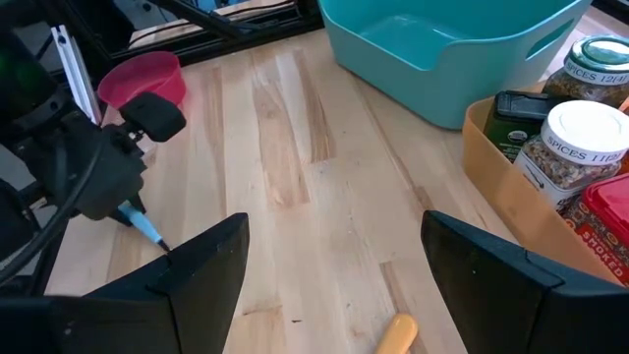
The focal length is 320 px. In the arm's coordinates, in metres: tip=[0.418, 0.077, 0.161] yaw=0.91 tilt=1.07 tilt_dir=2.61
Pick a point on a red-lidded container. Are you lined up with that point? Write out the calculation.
Red-lidded container: at (597, 215)
Going straight down, the gripper lands at: (379, 343)
Gap right in the picture ~ 0.141 m
Gap up in the picture ~ 0.049 m
Picture right, in the arm's axes = (cos(yaw), sin(yaw)) = (cos(0.91), sin(0.91)) = (0.614, 0.790)
Picture up, in the arm's axes = (-sin(yaw), cos(yaw)) = (-0.790, 0.614)
Move = gap right * picture right + gap up * picture up = 0.141 * (0.614, 0.790) + 0.049 * (-0.790, 0.614) = (0.048, 0.141) m
New position = tip + move = (0.418, 0.077) + (0.048, 0.141) = (0.466, 0.218) m
Distance to move = sqrt(0.048**2 + 0.141**2) = 0.149 m
Lined up (within 0.02 m)? 0.149 >= 0.02, so no
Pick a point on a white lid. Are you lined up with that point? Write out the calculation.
White lid: at (586, 126)
Going straight down, the gripper lands at: (379, 343)
Gap right in the picture ~ 0.143 m
Gap up in the picture ~ 0.091 m
Picture right, in the arm's axes = (cos(yaw), sin(yaw)) = (cos(0.91), sin(0.91)) = (0.614, 0.790)
Picture up, in the arm's axes = (-sin(yaw), cos(yaw)) = (-0.790, 0.614)
Move = gap right * picture right + gap up * picture up = 0.143 * (0.614, 0.790) + 0.091 * (-0.790, 0.614) = (0.016, 0.169) m
New position = tip + move = (0.418, 0.077) + (0.016, 0.169) = (0.434, 0.246) m
Distance to move = sqrt(0.016**2 + 0.169**2) = 0.170 m
Lined up (within 0.02 m)? 0.170 >= 0.02, so no
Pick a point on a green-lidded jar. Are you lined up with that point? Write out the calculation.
Green-lidded jar: at (591, 79)
Going straight down, the gripper lands at: (379, 343)
Gap right in the picture ~ 0.176 m
Gap up in the picture ~ 0.144 m
Picture right, in the arm's axes = (cos(yaw), sin(yaw)) = (cos(0.91), sin(0.91)) = (0.614, 0.790)
Picture up, in the arm's axes = (-sin(yaw), cos(yaw)) = (-0.790, 0.614)
Move = gap right * picture right + gap up * picture up = 0.176 * (0.614, 0.790) + 0.144 * (-0.790, 0.614) = (-0.006, 0.227) m
New position = tip + move = (0.418, 0.077) + (-0.006, 0.227) = (0.412, 0.304) m
Distance to move = sqrt((-0.006)**2 + 0.227**2) = 0.227 m
Lined up (within 0.02 m)? 0.227 >= 0.02, so no
